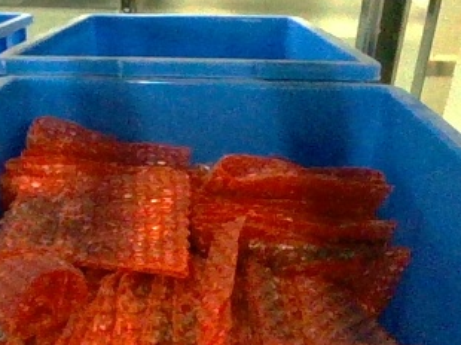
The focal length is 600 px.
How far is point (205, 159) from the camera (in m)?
0.539
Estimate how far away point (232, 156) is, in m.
0.437
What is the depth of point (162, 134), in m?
0.531
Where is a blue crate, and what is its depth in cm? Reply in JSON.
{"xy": [103, 45], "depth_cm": 94.2}
